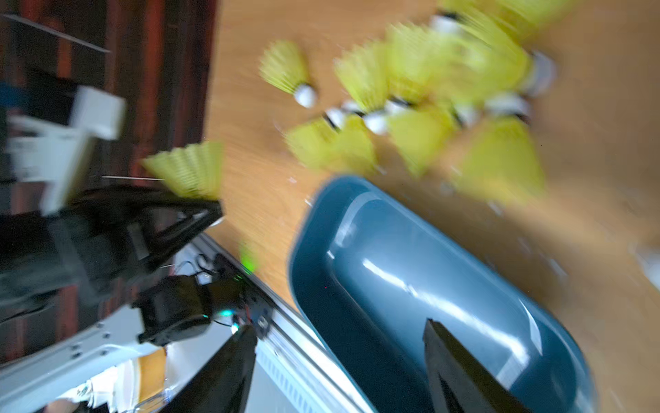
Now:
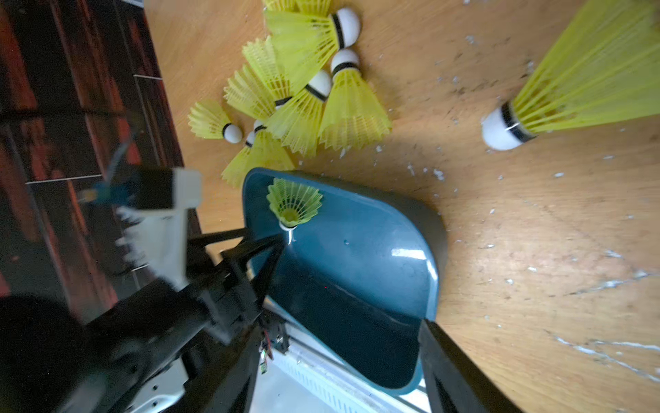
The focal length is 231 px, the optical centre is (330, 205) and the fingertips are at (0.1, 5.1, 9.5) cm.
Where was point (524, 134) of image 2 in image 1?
out of view
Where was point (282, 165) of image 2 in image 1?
[362, 163]
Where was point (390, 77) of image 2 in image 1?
[553, 151]
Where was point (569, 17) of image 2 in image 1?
out of view
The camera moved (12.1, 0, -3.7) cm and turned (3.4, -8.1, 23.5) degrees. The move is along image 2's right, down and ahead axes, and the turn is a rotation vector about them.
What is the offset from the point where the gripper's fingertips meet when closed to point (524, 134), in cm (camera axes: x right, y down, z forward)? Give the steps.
Same point in image 1: out of view, so can't triangulate
Depth by eye ≈ 13.2 cm
Right of the camera ≈ 11.1 cm
Down from the camera ≈ -3.8 cm
From the fingertips = (right, down, depth) − fingertips = (11.1, -3.8, 13.2) − (0.1, 5.1, 9.5) = (11.0, -8.9, 3.7) cm
If I closed now, would that point be between the fingertips? no
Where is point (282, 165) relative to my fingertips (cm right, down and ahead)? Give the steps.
Same point in image 1: (362, 163)
Lens distortion: small
Without the rotation = (362, 163) rotated by (-3.4, 8.1, -23.5) degrees = (378, 160)
Shift in x = 378 − 282 = 96 px
Pixels from centre = 378 − 330 = 48 px
Depth = (focal length × move right − pixels from centre × move ahead) / shift = (231 × 12.1 − 48 × (-3.7)) / 96 = (2795.1 − (-177.6)) / 96 = 2972.7 / 96 = 31.0 cm
Right of the camera ≈ -6.5 cm
Down from the camera ≈ -5.0 cm
From the fingertips = (right, down, depth) − fingertips = (-6.5, -5.0, 31.0) − (0.1, 5.1, 9.5) = (-6.6, -10.1, 21.5) cm
If I closed now, would that point be between the fingertips? no
